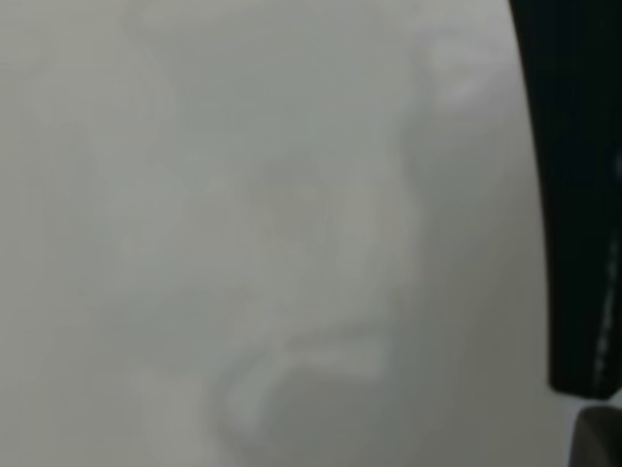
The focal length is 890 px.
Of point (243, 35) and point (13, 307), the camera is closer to point (13, 307).
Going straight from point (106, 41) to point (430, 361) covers 233 mm.
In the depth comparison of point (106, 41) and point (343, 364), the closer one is point (343, 364).
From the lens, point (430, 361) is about 310 mm away.
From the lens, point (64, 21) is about 447 mm away.
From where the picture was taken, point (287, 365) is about 311 mm away.
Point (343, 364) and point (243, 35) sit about 192 mm from each other.
